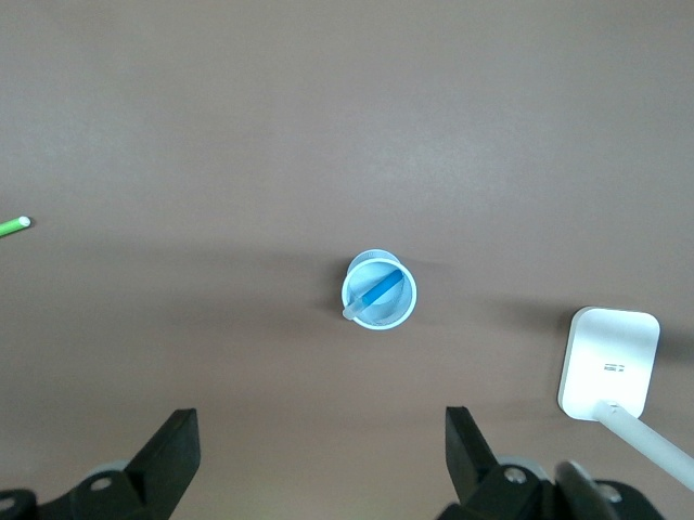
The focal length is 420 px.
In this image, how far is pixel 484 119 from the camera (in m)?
0.567

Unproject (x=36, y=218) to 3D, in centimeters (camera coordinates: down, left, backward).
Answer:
(-6.3, 45.2, -59.9)

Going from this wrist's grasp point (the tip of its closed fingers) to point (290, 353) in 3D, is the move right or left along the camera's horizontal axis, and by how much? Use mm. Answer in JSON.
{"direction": "left", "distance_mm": 78}

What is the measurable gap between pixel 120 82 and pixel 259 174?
22.6cm

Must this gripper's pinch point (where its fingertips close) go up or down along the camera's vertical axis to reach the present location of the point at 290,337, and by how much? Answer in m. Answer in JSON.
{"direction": "down", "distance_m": 0.052}

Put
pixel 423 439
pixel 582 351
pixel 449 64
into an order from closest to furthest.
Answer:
pixel 449 64 < pixel 582 351 < pixel 423 439

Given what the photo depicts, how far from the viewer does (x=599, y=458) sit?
63.6 centimetres

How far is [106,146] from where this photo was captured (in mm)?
583

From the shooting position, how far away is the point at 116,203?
1.952 ft

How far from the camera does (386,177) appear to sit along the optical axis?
1.907 feet

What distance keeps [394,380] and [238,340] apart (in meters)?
0.239

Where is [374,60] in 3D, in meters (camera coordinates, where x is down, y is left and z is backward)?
(-0.270, -0.033, -0.559)

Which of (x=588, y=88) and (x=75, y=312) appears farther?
(x=75, y=312)

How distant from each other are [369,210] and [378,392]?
0.272 m

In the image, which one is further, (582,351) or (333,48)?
(582,351)

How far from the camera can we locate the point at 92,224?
1.968ft

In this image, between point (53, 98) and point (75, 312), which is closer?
point (53, 98)

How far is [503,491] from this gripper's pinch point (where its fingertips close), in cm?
8.1

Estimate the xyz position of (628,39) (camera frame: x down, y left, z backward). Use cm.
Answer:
(-29.3, -36.7, -54.7)

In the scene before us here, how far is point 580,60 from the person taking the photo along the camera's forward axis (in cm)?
55.2

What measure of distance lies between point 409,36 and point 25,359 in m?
0.732

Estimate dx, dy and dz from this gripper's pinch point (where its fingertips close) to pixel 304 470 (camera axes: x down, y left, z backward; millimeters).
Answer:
(266, 60, -487)

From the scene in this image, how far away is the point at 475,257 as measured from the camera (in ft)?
1.952

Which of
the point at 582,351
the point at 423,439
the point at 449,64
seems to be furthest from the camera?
the point at 423,439

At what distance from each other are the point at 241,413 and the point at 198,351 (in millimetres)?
115

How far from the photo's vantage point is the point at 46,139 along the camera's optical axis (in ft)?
1.914

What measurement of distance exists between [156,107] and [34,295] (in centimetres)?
33.4
